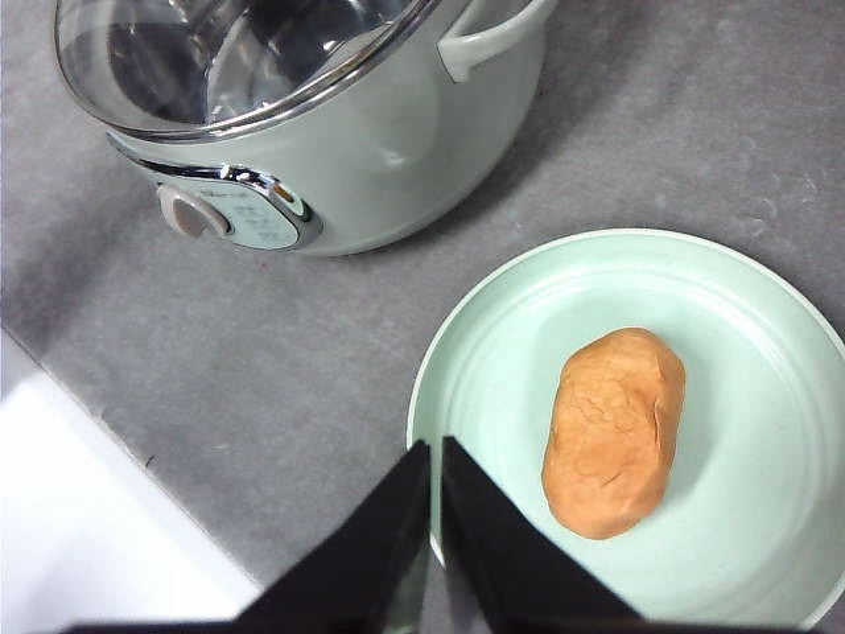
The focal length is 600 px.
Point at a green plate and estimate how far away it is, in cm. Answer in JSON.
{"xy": [741, 544], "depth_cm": 25.8}
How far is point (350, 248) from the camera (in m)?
0.339
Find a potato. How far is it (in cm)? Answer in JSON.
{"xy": [621, 392], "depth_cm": 23.9}
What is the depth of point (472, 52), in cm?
25.1
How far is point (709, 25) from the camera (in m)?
0.354
